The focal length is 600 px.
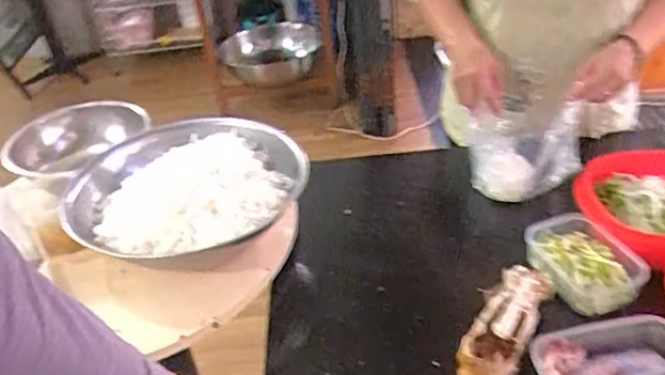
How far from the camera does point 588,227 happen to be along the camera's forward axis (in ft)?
2.85

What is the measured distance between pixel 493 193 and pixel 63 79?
2097 millimetres

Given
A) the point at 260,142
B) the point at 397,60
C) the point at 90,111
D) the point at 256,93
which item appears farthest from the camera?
the point at 256,93

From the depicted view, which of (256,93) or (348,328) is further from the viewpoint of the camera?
(256,93)

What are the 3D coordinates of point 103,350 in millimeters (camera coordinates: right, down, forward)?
(-125, 89, 330)

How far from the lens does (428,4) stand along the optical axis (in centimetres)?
107.6

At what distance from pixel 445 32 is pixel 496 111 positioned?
0.17 metres

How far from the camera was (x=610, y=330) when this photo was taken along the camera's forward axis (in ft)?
2.41

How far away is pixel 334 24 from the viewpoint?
2333mm

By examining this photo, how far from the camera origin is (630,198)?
906 mm

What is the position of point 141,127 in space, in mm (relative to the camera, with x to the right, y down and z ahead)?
(-343, -107, 1083)

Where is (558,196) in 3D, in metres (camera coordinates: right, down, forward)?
(0.373, 0.014, 0.992)

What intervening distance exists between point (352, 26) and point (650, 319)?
1.69m

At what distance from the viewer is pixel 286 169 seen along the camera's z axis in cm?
99.1

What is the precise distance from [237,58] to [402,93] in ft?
2.09

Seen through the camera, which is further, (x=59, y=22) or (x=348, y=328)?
(x=59, y=22)

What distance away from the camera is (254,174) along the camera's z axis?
0.94 meters

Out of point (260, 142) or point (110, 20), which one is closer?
point (260, 142)

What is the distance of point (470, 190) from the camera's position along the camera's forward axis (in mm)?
1054

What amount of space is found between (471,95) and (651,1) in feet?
0.97

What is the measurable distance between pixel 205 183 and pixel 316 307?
38.6 centimetres

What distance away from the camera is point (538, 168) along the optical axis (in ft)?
3.26

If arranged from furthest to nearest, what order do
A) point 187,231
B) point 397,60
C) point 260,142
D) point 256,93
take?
1. point 256,93
2. point 397,60
3. point 260,142
4. point 187,231
